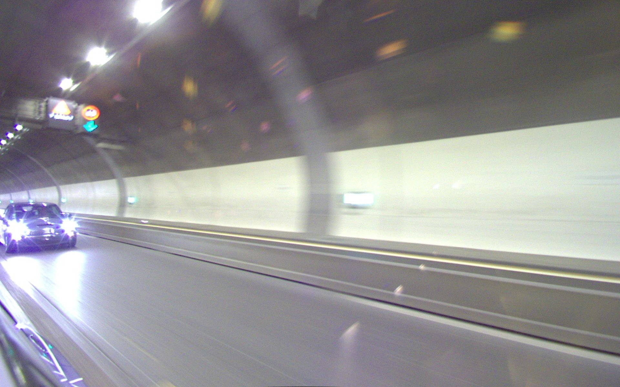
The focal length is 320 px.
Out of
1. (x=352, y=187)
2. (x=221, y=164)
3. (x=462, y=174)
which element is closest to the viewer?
(x=462, y=174)

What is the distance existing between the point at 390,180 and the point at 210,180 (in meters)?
10.3

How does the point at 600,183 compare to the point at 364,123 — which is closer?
the point at 600,183

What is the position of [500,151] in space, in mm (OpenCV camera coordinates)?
(4978, -1013, 8203)

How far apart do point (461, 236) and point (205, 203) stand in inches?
515

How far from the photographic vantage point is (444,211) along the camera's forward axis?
915cm

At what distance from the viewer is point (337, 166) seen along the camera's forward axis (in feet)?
37.8

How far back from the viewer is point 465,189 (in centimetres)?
883

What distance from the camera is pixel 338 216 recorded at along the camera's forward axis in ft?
37.9

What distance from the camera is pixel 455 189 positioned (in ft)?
29.5

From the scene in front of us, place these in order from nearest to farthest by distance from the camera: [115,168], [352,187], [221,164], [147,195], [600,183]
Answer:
1. [600,183]
2. [352,187]
3. [221,164]
4. [147,195]
5. [115,168]

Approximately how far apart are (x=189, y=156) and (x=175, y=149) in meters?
1.00

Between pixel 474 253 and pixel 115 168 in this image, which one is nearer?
pixel 474 253

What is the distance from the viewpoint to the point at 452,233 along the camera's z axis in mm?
8867

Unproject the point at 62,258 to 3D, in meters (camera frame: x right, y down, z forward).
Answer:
(-6.17, 1.62, 8.20)

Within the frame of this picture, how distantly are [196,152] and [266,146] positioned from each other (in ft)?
17.7

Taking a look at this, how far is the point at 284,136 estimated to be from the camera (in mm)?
12655

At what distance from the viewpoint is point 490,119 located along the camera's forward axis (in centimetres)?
812

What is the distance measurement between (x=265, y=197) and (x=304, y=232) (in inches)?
111

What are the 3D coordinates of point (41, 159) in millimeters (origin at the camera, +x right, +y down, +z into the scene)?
(-28411, -3462, 34664)

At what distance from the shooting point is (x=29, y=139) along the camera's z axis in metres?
30.0

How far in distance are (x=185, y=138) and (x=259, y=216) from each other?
19.9 ft

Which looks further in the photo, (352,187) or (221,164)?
(221,164)
